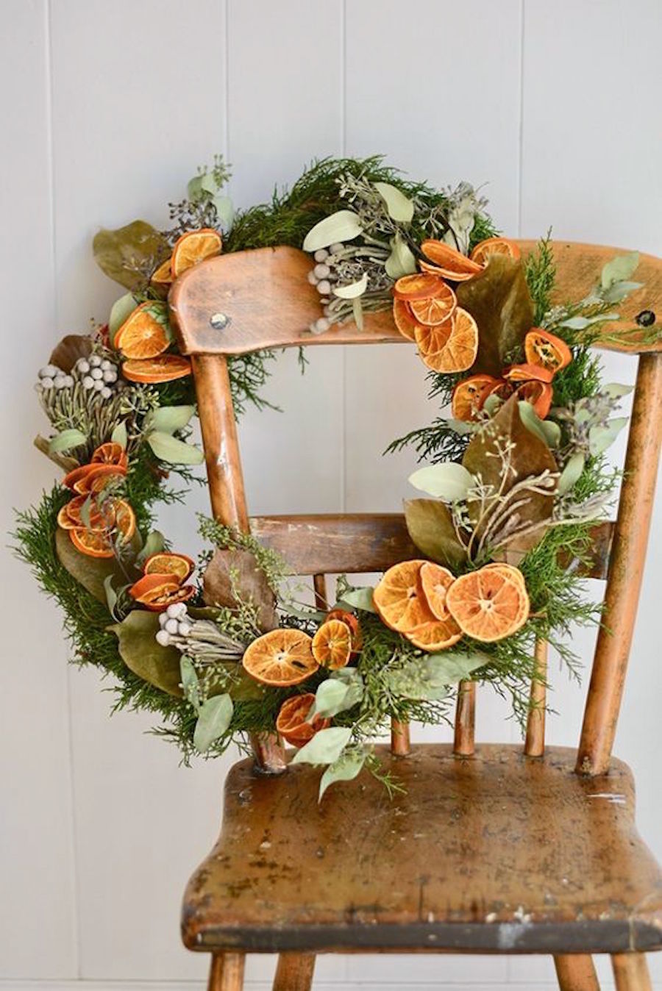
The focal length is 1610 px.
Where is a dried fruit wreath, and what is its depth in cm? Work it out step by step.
Pixel: (467, 475)
Edges: (105, 668), (635, 256)
Apparent size = sqrt((635 - 105)^2 + (668 - 256)^2) = 671 px
Physical size: about 50.7 cm
Depth = focal length * physical size / apparent size = 1610 * 50.7 / 671 = 121.6 cm
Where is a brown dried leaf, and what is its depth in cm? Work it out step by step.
Pixel: (241, 584)
Edges: (211, 560), (277, 620)
Apparent size = sqrt((277 - 211)^2 + (620 - 560)^2) = 89 px
Physical size: about 6.8 cm
Depth = focal length * physical size / apparent size = 1610 * 6.8 / 89 = 123.0 cm
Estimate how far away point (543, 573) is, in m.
1.18
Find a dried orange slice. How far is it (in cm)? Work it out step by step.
Pixel: (488, 603)
Edges: (446, 601), (528, 604)
Apparent size = sqrt((528 - 446)^2 + (604 - 601)^2) = 82 px
Physical size: about 5.9 cm
Depth = focal length * physical size / apparent size = 1610 * 5.9 / 82 = 115.8 cm
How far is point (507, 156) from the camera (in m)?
1.36
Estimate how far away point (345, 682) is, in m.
1.16
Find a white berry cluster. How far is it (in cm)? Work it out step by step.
Pixel: (324, 282)
Edges: (319, 333), (331, 245)
Apparent size = sqrt((331 - 319)^2 + (333 - 245)^2) = 89 px
Physical size: about 6.8 cm
Depth = focal length * physical size / apparent size = 1610 * 6.8 / 89 = 123.0 cm
